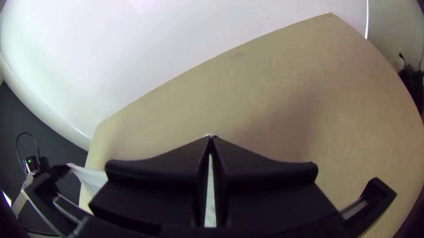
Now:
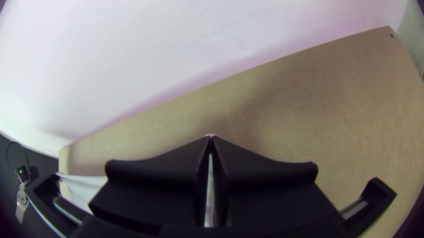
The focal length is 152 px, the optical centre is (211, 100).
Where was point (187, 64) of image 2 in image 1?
[230, 38]
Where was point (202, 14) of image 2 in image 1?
[236, 18]
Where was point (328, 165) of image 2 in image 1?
[286, 57]
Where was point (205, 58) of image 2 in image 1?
[237, 36]
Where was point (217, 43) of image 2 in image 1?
[242, 30]
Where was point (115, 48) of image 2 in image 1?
[202, 27]
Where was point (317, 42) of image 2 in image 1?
[283, 27]
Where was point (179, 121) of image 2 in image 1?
[226, 59]
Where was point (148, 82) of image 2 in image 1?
[212, 46]
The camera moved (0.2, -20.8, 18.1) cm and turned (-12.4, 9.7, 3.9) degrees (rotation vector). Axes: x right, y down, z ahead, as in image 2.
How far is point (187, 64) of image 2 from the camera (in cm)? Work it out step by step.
In image 1: (230, 38)
Lens distortion: too large to triangulate
Depth by eye ≈ 16.3 cm
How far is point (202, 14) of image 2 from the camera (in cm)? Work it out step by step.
In image 1: (236, 18)
Lens distortion: too large to triangulate
Depth by eye ≈ 11.5 cm
